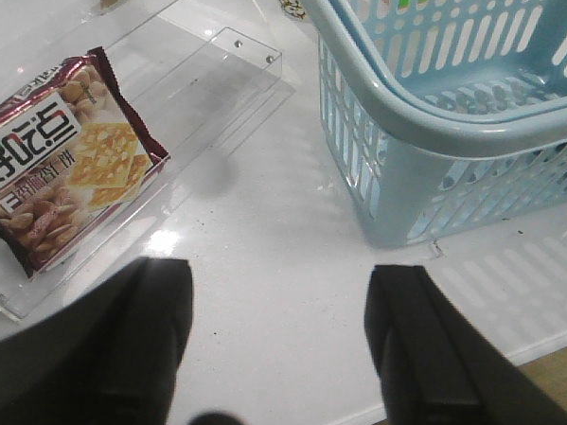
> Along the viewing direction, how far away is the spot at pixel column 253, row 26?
564 mm
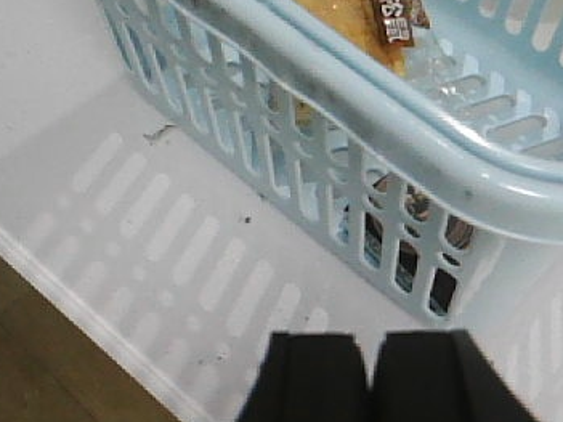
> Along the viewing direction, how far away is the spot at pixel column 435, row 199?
225 mm
